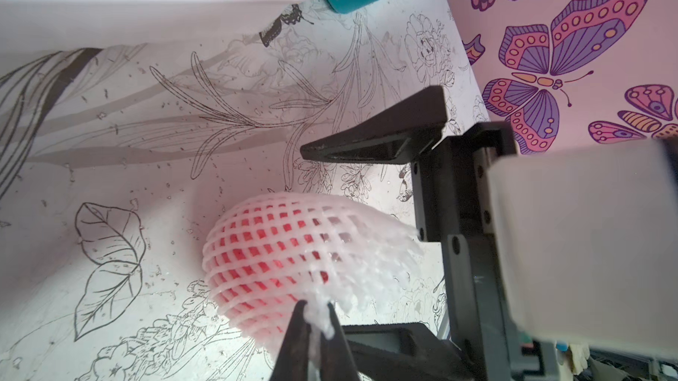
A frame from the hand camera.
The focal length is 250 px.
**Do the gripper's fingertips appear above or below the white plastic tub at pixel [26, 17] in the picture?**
below

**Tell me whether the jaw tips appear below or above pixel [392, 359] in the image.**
above

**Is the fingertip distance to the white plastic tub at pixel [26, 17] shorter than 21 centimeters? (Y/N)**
Y

